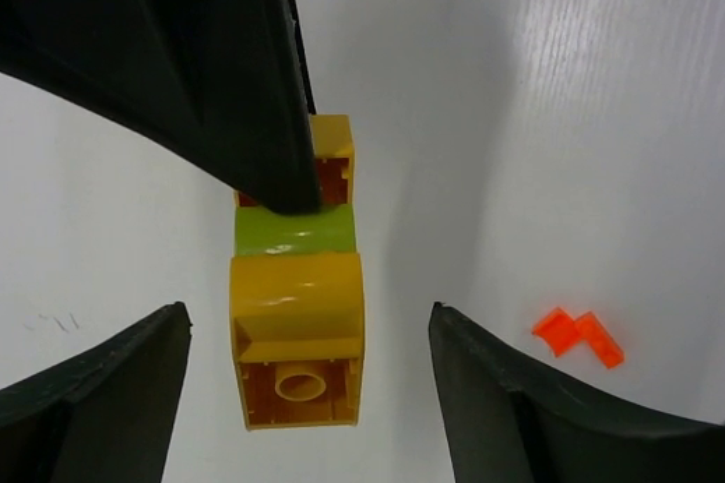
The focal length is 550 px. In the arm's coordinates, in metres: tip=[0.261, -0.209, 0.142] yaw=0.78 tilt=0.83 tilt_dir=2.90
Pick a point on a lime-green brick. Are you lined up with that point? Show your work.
Lime-green brick: at (263, 233)
Spot straight below the gripper: (307, 317)
Gap right in the image ≈ -0.006 m
Gap up in the image ≈ 0.025 m
Image right, in the arm's axes = (cos(yaw), sin(yaw)) = (cos(0.78), sin(0.78)) = (0.711, 0.703)
Image up, in the arm's axes = (-sin(yaw), cos(yaw)) = (-0.703, 0.711)
Move = gap right × image right + gap up × image up = -0.006 × (0.711, 0.703) + 0.025 × (-0.703, 0.711) = (-0.022, 0.014) m
New position = tip + move = (0.261, -0.209) + (-0.022, 0.014) = (0.239, -0.195) m
Length of the move = √((-0.022)² + 0.014²) = 0.026 m
Lined up (within 0.02 m)? 0.026 ≥ 0.02, so no
